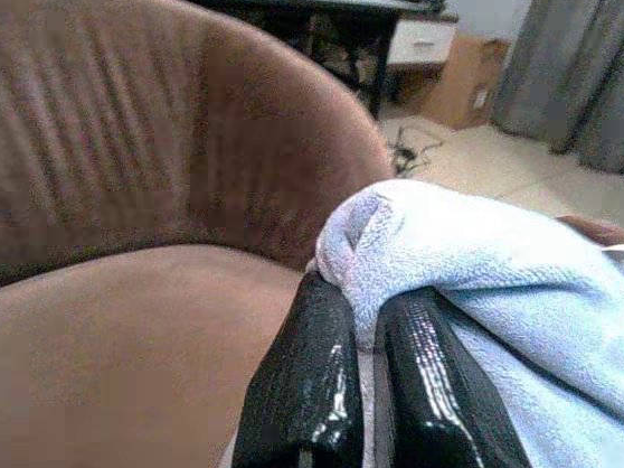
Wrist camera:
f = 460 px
Input: Judging by depth only, is the surface at (282, 161) nearer to the viewer than the surface at (602, 241)? Yes or no?
Output: no
Input: Measure how far the surface at (267, 188) and the surface at (157, 111) are from each other. (in cm)
Output: roughly 19.7 centimetres
Input: How far does the surface at (157, 111) lie from the point of view of this shot (cm)?
Output: 67.3 centimetres.
Input: Please tell me the depth of the surface at (189, 128) as seen from the camera. (in cm)
Output: About 69.2 centimetres from the camera.
Input: how far the surface at (282, 161) from the surface at (189, 128)
(in cm)
Output: Close to 15.0 centimetres.
Input: Where along the depth axis is the surface at (305, 91), counting from the camera (cm)?
Output: Somewhere near 67.9 centimetres.
Input: Which is nearer to the camera, would you say: the surface at (32, 120) or the surface at (267, 188)?
Output: The surface at (32, 120) is closest.
